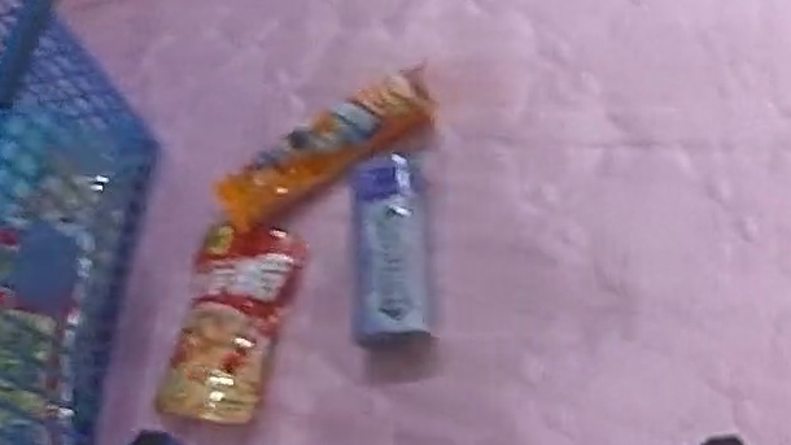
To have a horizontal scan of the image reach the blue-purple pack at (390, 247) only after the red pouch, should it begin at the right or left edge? Left
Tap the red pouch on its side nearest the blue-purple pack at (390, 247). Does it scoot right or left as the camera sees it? Left
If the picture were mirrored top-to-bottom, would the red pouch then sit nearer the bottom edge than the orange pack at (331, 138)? No
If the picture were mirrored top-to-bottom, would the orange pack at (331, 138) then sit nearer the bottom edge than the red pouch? Yes
